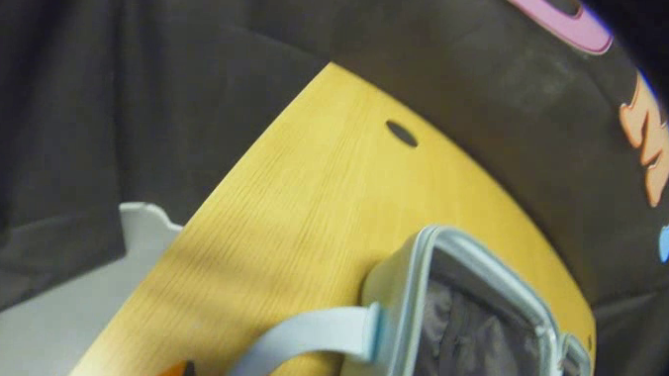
[request] Give me the range from the camera to point (406, 149). Give it in cm. Answer in a sentence.
[reply] Point (406, 149) lies at roughly 41.2 cm from the camera.
[request] Pick the nearer of point (278, 300) and point (343, 311). Answer in a sentence.
[reply] Between point (278, 300) and point (343, 311), the lens is nearest to point (343, 311).
[request] Which object lies further away from the lens, point (290, 223) or point (104, 91)? Answer in a sentence.
[reply] Between point (290, 223) and point (104, 91), the one lying at greater depth is point (104, 91).
[request] For this image, determine the depth of point (260, 66). Give it in cm. Answer in a sentence.
[reply] From the lens, point (260, 66) is about 51.2 cm away.
[request] Tell me the distance from the camera to point (68, 196). Give it in cm. Answer in a sentence.
[reply] Point (68, 196) lies at roughly 48.6 cm from the camera.
[request] I need the actual distance from point (406, 149) to point (343, 311), not the on-screen one. Give it in cm. Answer in a sentence.
[reply] The distance of point (406, 149) from point (343, 311) is about 31.5 cm.
